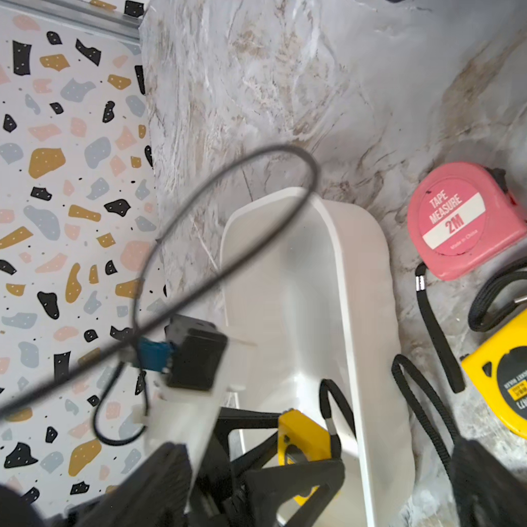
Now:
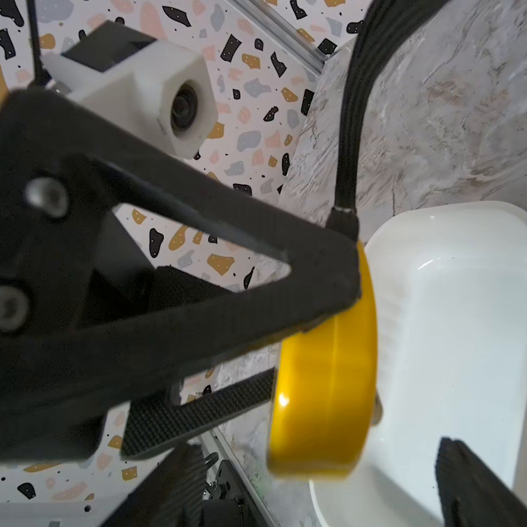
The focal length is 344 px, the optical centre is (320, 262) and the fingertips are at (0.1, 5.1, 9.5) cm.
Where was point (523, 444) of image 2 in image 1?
[364, 397]
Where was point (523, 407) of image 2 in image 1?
[354, 367]
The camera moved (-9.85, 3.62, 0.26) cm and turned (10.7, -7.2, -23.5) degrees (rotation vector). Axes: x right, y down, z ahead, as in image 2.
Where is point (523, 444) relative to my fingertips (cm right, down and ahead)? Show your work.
Match in image 1: (364, 397)
Lens distortion: small
Without the rotation = (364, 397) rotated by (-10.7, 7.2, 23.5) degrees = (335, 496)
Disparity in x = 335 - 523 = -188 px
Pixels from centre = 335 - 320 = 15 px
Depth = (focal length * move right - pixels from centre * move ahead) / disparity = (344 * (-9.85) - 15 * 0.26) / (-188) = (-3388.4 - 3.9) / (-188) = -3392.3 / (-188) = 18.0 cm
Right of the camera: about 10.6 cm
Down from the camera: about 8.9 cm
Offset = (right, down, depth) - fingertips = (10.6, 8.9, 18.0) - (0.1, 5.1, 9.5) = (10.5, 3.8, 8.5) cm
Between the fingers? no
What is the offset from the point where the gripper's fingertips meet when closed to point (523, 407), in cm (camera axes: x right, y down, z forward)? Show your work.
Match in image 1: (354, 367)
Lens distortion: small
Without the rotation = (354, 367) rotated by (-10.7, 7.2, 23.5) degrees = (339, 457)
Disparity in x = 339 - 523 = -184 px
Pixels from centre = 339 - 320 = 19 px
Depth = (focal length * move right - pixels from centre * move ahead) / disparity = (344 * (-9.85) - 19 * 0.26) / (-184) = (-3388.4 - 4.94) / (-184) = -3393.34 / (-184) = 18.4 cm
Right of the camera: about 10.8 cm
Down from the camera: about 7.2 cm
Offset = (right, down, depth) - fingertips = (10.8, 7.2, 18.4) - (0.1, 5.1, 9.5) = (10.7, 2.1, 8.9) cm
Between the fingers? no
